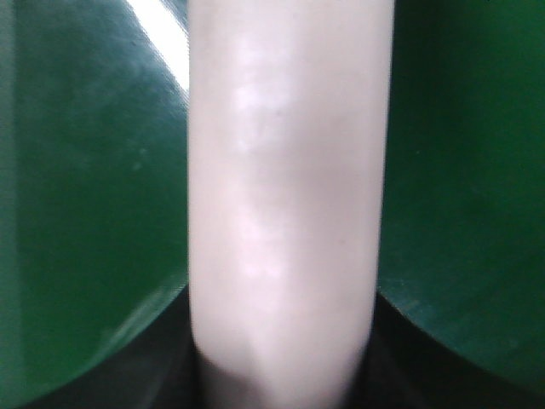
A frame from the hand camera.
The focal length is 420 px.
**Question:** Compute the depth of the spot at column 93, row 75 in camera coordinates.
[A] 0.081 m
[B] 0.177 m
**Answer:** B

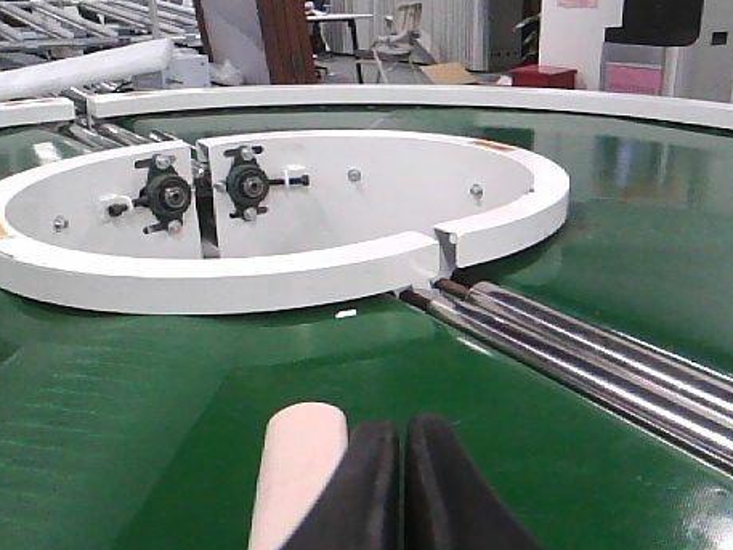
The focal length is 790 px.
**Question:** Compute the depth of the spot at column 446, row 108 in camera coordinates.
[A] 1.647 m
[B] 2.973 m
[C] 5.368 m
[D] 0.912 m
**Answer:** A

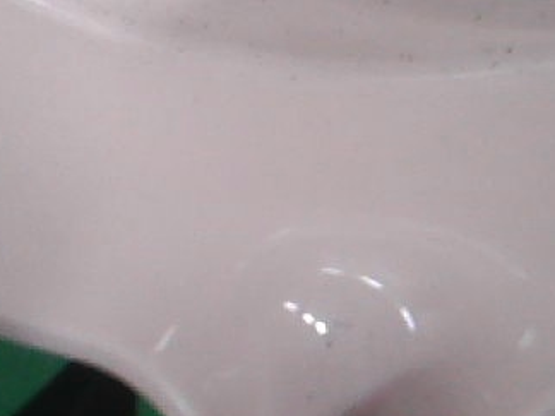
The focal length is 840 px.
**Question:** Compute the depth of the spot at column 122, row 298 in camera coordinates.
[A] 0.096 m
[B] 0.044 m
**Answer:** A

